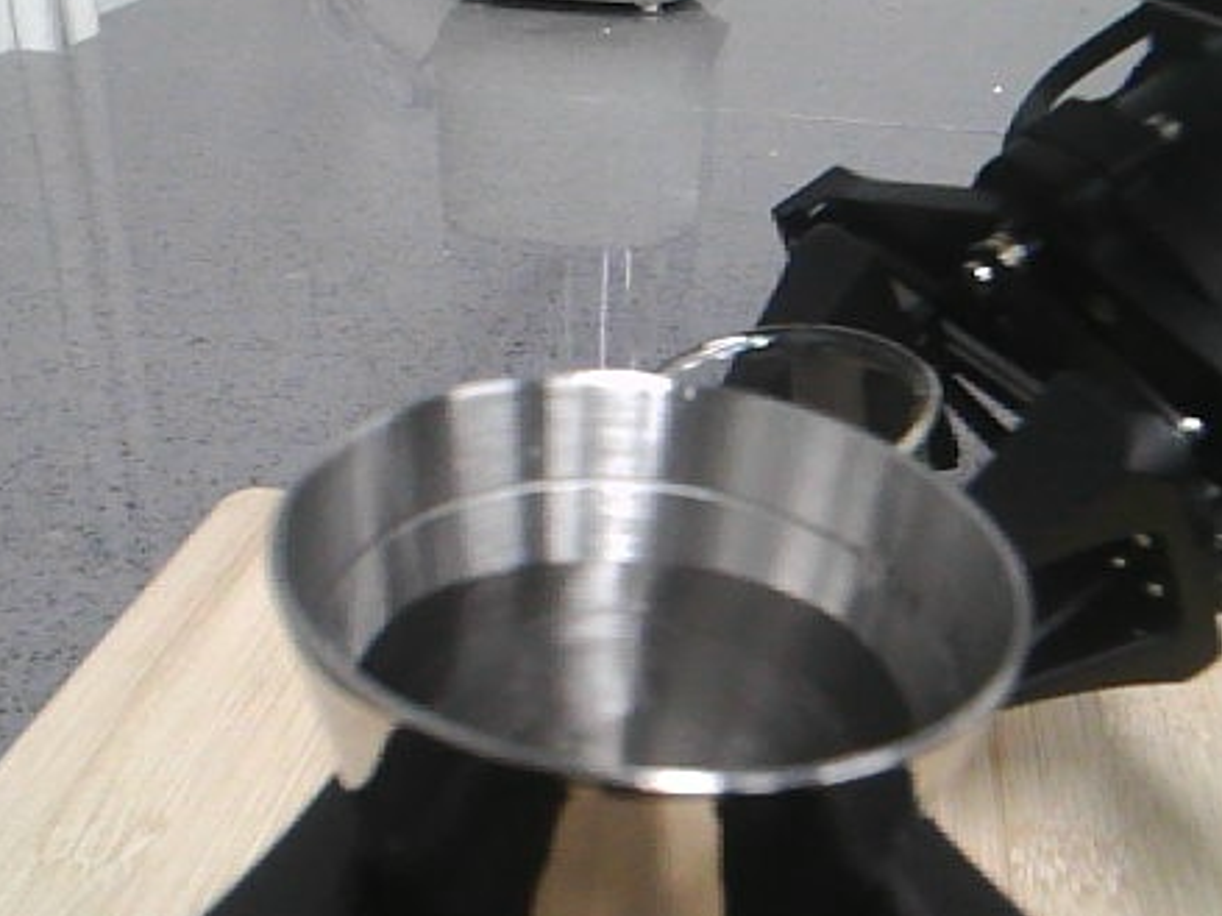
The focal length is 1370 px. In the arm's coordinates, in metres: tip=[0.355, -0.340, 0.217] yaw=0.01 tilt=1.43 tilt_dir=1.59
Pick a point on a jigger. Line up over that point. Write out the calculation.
Jigger: pixel (658, 658)
Going straight down, the gripper lands at: (609, 825)
Error right in the picture ≈ 0.004 m
Error up in the picture ≈ -0.002 m
Picture right, in the arm's axes = (cos(yaw), sin(yaw)) = (cos(0.01), sin(0.01)) = (1.000, 0.010)
Picture up, in the arm's axes = (-sin(yaw), cos(yaw)) = (-0.010, 1.000)
Move = error right · picture right + error up · picture up = 0.004 · (1.000, 0.010) + (-0.002) · (-0.010, 1.000) = (0.004, -0.002) m
Goal = tip + move = (0.355, -0.340) + (0.004, -0.002) = (0.359, -0.342) m
Distance to move = √(0.004² + (-0.002)²) = 0.004 m
Lined up to begin with (within 0.02 m)? 0.004 < 0.02, so yes
